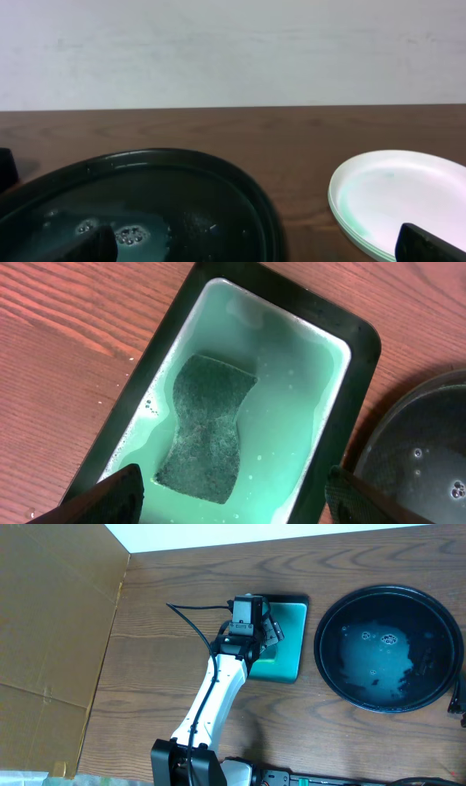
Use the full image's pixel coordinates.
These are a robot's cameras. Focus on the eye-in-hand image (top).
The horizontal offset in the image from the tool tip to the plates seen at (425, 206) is 20 centimetres right.
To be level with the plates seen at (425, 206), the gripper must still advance 20 centimetres.
